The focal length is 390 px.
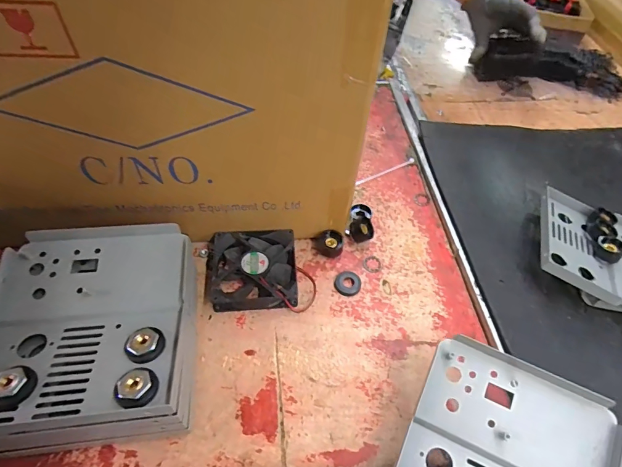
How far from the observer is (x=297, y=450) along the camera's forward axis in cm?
34.8

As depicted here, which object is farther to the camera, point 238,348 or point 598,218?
point 598,218

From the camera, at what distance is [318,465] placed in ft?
1.121

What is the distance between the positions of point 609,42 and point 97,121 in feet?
3.563

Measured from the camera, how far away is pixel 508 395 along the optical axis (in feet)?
1.063

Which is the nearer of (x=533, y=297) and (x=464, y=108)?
(x=533, y=297)

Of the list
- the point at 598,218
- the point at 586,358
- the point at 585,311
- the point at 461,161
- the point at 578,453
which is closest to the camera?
the point at 578,453

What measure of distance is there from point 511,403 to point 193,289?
31.1cm

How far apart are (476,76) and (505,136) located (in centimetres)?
20.5

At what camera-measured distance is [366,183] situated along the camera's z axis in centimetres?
56.5

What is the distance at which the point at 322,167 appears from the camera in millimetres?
411

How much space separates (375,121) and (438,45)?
35.8 cm

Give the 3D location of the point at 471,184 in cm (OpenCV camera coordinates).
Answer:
(23.8, -7.1, 56.6)

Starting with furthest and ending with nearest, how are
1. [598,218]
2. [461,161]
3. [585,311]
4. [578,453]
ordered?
[461,161], [598,218], [585,311], [578,453]

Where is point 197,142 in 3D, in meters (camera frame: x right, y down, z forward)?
(-0.104, -0.084, 0.370)

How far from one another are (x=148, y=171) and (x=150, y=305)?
0.127m

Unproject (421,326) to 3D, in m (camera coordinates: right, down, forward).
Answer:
(0.124, 0.104, 0.429)

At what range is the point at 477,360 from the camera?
338 mm

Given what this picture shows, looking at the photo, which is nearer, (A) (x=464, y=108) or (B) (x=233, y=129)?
(B) (x=233, y=129)

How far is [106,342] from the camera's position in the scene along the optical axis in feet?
1.105

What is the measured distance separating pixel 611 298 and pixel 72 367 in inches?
21.21

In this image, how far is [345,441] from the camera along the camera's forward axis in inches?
13.92

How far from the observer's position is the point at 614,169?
62.1 cm
